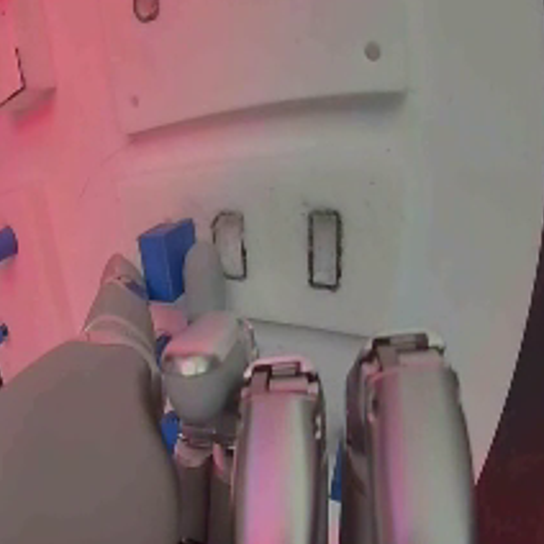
How distant is the point located at (396, 21) from point (329, 142) (centimeters)? Round it.
Answer: 4
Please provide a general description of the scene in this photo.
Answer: A grey robotic hand with several jointed fingers reaches toward a pale, moulded surface that has dark-edged slots in it. A blue block is positioned by the fingertips, and further blue items are partly visible nearby. A reddish-pink tint covers the left side of the view.
I'd like to know the distance between point (1, 88) and point (365, 196). (in centimeters) Round it.
Answer: 17
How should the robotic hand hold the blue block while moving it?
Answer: It should grip the block firmly by its opposite sides and move it slowly so that it does not slip.
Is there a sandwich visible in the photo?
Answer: No, there is no sandwich visible in the photo.
